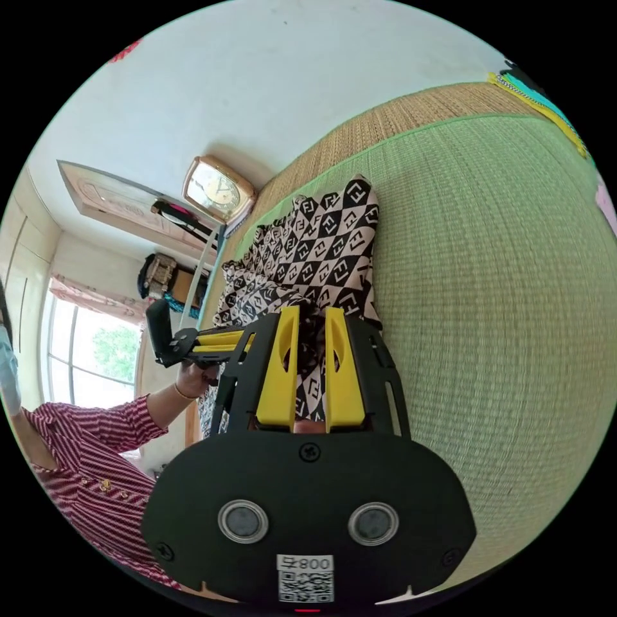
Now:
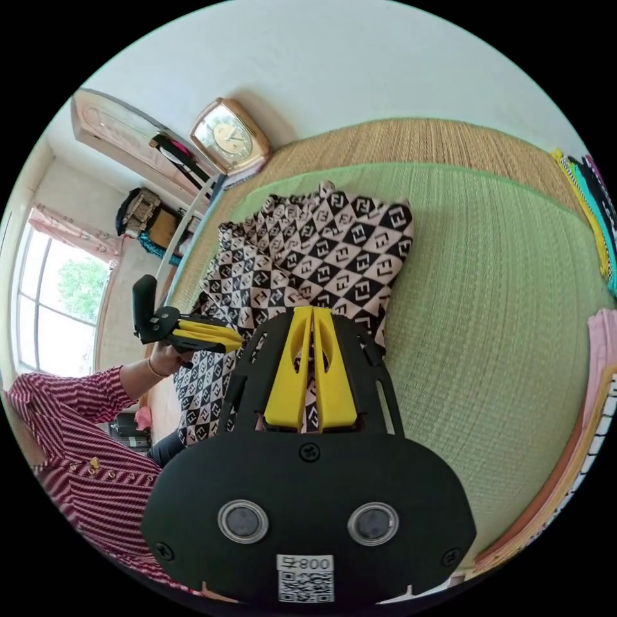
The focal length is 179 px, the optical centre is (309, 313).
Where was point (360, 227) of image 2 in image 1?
[329, 218]
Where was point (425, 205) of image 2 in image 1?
[386, 175]
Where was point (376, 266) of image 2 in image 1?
[349, 243]
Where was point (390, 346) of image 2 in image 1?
[386, 319]
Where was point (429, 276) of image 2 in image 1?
[408, 233]
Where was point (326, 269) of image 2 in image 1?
[308, 267]
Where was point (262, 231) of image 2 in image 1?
[257, 259]
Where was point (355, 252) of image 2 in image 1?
[330, 241]
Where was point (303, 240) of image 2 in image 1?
[287, 252]
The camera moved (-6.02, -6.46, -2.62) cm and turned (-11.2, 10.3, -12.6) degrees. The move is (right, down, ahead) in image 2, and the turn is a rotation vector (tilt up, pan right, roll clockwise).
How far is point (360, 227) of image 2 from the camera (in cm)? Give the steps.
In image 1: (329, 218)
Lens distortion: too large to triangulate
Depth by eye ≈ 27.9 cm
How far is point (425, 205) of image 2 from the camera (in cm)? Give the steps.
In image 1: (386, 175)
Lens distortion: too large to triangulate
Depth by eye ≈ 25.2 cm
